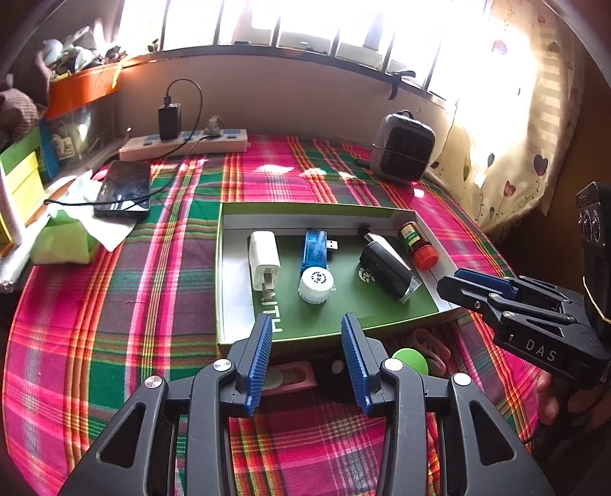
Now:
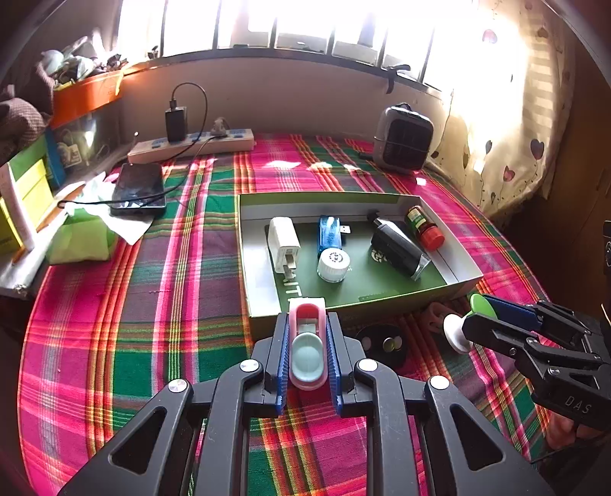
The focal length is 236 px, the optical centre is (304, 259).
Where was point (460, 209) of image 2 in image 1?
[457, 224]
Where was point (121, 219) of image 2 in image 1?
[103, 223]
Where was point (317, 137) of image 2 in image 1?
[314, 141]
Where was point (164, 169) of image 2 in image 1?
[154, 168]
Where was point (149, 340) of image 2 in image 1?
[123, 353]
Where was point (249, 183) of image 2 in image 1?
[237, 188]
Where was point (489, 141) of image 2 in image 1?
[491, 154]
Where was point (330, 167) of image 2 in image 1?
[324, 174]
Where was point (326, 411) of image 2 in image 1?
[294, 439]
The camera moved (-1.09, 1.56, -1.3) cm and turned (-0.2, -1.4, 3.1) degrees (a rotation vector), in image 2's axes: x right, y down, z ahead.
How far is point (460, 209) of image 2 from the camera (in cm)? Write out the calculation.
In image 1: (457, 224)
Lens distortion: too large to triangulate
Depth ≈ 38.7 cm
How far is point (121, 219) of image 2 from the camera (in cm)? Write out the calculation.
In image 1: (103, 223)
Lens distortion: too large to triangulate
Depth ≈ 20.5 cm
